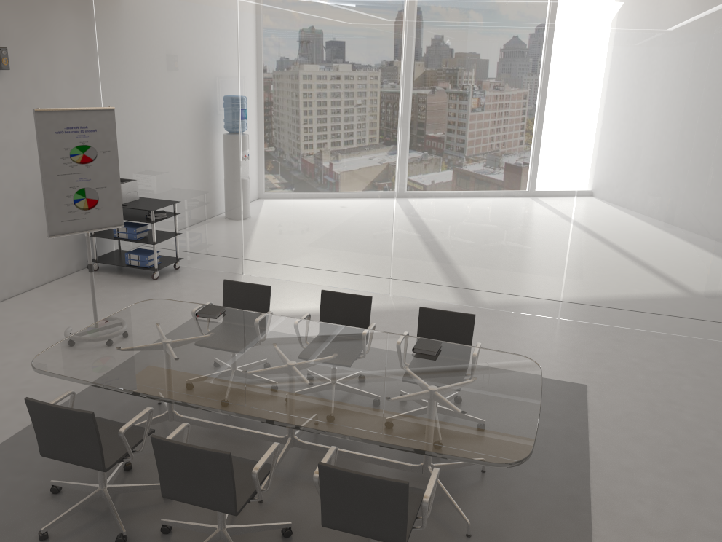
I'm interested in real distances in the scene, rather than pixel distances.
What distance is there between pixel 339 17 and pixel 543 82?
2199 mm

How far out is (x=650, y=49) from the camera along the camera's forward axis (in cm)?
595

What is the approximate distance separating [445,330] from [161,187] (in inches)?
183

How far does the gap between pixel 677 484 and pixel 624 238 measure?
2.94m

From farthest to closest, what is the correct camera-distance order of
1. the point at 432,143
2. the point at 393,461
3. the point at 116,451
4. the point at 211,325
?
the point at 432,143
the point at 211,325
the point at 393,461
the point at 116,451

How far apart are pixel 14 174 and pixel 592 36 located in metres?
5.97

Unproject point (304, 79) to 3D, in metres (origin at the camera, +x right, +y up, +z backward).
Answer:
(-0.61, 2.09, -7.03)

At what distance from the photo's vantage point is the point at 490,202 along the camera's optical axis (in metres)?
6.80

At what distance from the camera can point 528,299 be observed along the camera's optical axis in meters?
6.96

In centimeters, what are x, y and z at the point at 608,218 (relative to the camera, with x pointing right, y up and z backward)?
(249, 53, -648)

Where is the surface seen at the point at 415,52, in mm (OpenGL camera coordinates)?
(554, 2234, -6598)

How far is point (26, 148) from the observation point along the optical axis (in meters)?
6.89

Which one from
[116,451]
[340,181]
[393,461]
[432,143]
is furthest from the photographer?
[340,181]

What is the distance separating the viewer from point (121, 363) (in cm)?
395

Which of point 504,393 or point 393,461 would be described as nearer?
point 504,393

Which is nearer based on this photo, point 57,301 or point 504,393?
point 504,393

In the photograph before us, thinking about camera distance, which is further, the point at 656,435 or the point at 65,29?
the point at 65,29

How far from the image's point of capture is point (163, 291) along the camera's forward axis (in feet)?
23.9

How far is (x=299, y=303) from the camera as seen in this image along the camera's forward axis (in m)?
7.08

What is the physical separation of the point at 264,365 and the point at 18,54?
4.84m

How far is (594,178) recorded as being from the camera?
641cm

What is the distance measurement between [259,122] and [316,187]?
0.98m

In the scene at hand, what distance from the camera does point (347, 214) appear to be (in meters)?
7.32
